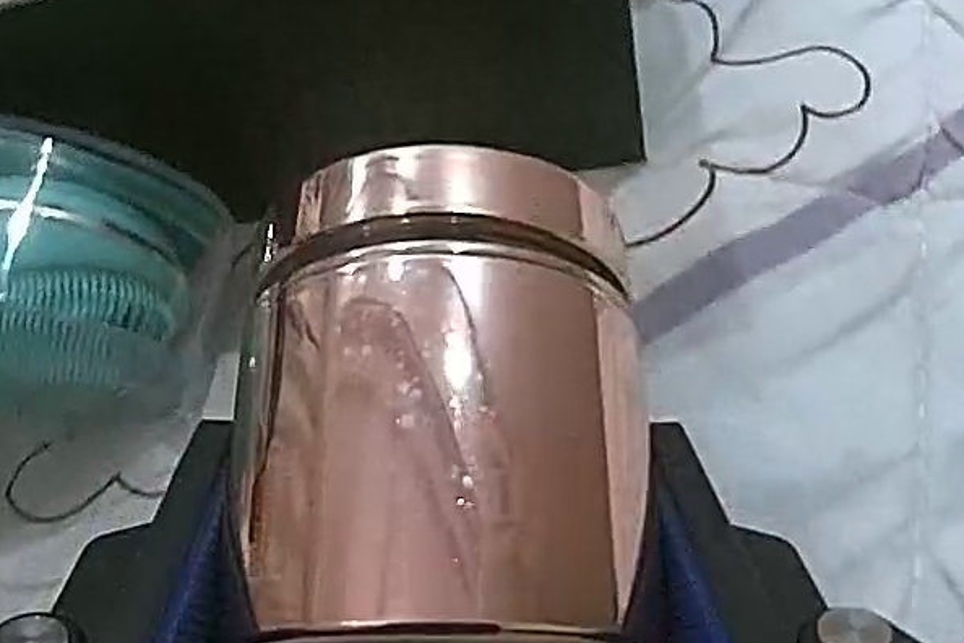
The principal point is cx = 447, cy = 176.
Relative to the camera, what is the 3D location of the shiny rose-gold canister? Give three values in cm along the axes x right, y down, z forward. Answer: (0.0, 1.9, 9.1)
